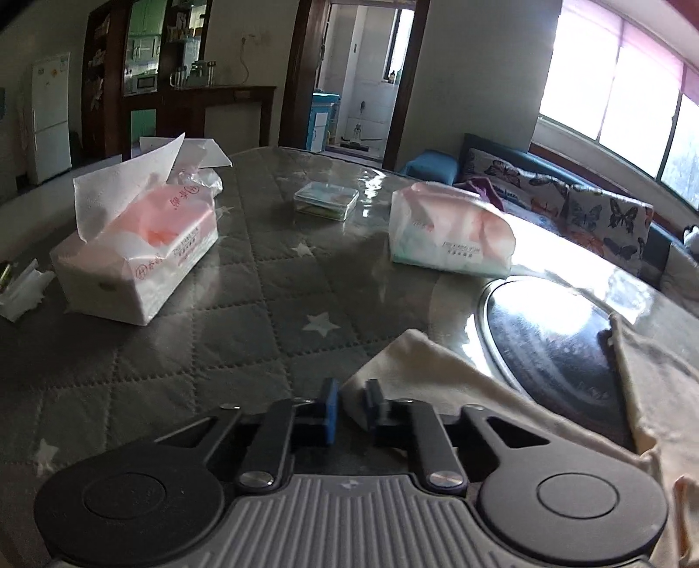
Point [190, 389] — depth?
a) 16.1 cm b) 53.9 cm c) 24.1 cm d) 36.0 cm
a) 16.1 cm
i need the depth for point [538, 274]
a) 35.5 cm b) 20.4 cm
a) 35.5 cm
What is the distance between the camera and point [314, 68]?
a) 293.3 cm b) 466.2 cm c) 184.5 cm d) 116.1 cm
c) 184.5 cm
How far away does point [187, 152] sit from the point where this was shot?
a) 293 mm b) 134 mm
a) 293 mm
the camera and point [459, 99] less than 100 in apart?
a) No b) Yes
b) Yes
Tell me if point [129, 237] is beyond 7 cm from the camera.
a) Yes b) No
a) Yes
